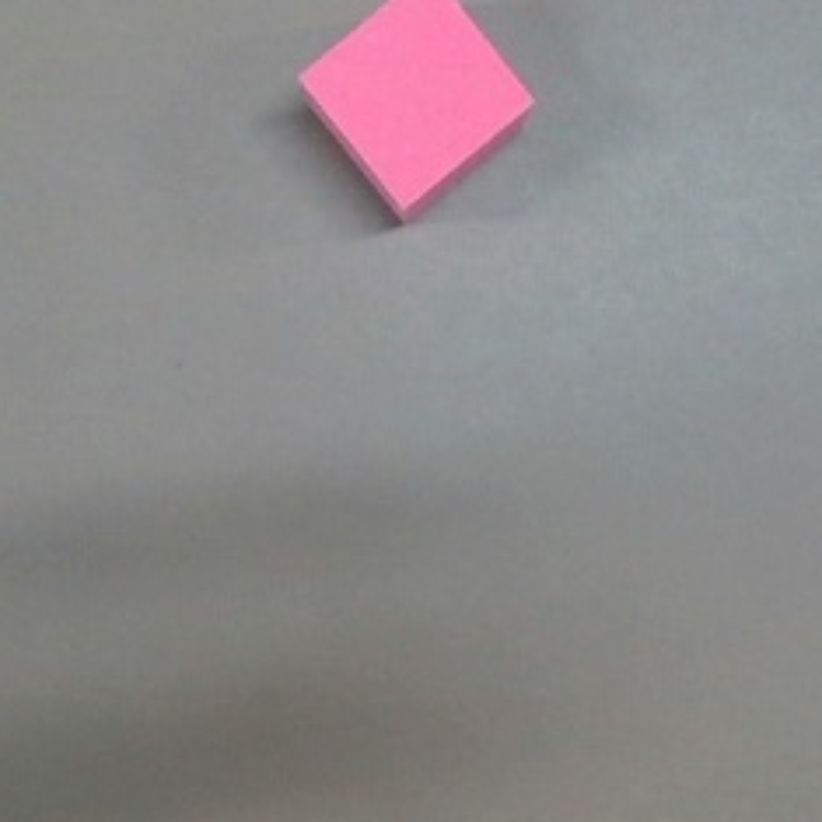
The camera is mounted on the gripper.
1. Find the true width of the red block. (Unit: mm) A rough figure will do. Leave out the unit.
64
